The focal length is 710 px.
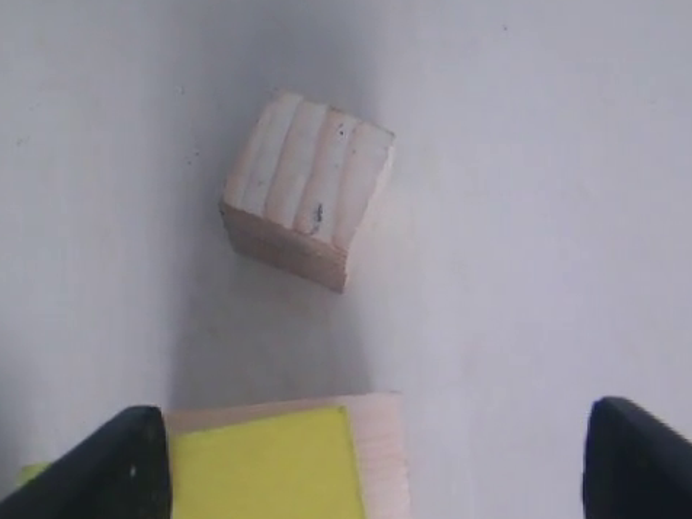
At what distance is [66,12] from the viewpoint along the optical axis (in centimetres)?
33.6

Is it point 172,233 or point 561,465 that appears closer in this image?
point 561,465

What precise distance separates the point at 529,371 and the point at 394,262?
0.069m

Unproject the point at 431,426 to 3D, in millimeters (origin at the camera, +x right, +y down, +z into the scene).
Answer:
(33, 64, 274)

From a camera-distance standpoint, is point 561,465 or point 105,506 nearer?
point 105,506

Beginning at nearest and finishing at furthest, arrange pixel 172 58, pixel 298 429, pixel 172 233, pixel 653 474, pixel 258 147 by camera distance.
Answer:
pixel 653 474
pixel 298 429
pixel 258 147
pixel 172 233
pixel 172 58

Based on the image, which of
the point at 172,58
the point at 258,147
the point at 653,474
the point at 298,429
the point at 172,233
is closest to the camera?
the point at 653,474

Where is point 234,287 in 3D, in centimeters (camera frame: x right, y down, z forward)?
(-4.5, 1.1, 29.2)

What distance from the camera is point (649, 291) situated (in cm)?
29.2

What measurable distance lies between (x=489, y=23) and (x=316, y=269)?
151 mm

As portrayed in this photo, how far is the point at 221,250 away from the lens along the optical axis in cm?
29.8

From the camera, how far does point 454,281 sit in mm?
293

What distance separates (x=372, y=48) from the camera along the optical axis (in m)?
0.330

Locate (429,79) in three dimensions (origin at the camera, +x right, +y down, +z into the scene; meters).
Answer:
(0.038, -0.082, 0.325)

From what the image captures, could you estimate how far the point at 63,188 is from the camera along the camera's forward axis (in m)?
0.307

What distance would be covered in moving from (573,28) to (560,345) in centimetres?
15.3

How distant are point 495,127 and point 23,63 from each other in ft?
0.695

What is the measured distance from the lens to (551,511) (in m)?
0.264

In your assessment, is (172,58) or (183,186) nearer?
(183,186)

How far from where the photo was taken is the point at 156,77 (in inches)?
12.77

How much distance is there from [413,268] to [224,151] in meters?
0.096

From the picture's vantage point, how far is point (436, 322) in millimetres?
288

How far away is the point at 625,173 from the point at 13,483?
0.897ft
